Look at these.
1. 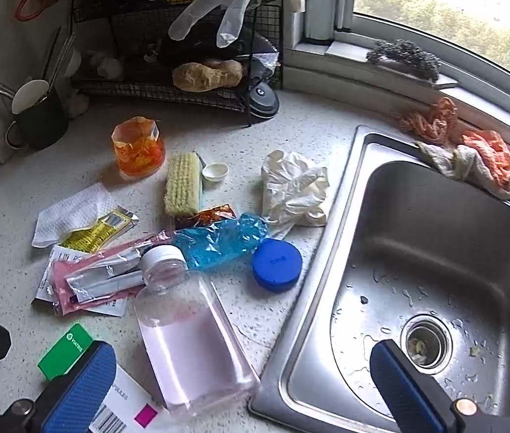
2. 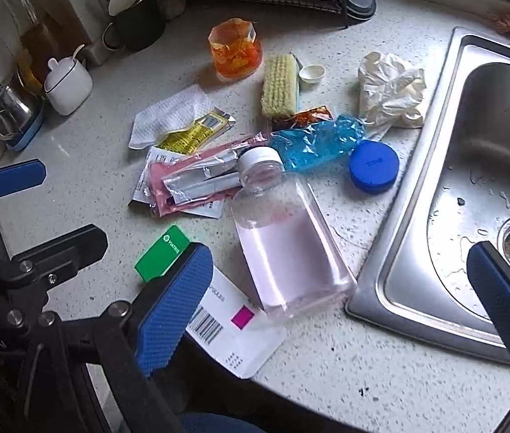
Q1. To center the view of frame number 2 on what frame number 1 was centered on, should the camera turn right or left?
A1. Right.

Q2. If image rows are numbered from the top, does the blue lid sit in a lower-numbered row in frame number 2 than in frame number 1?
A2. Yes.

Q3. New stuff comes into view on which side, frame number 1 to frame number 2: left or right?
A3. Left.

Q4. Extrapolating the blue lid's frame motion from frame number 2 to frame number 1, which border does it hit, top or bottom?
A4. Bottom.

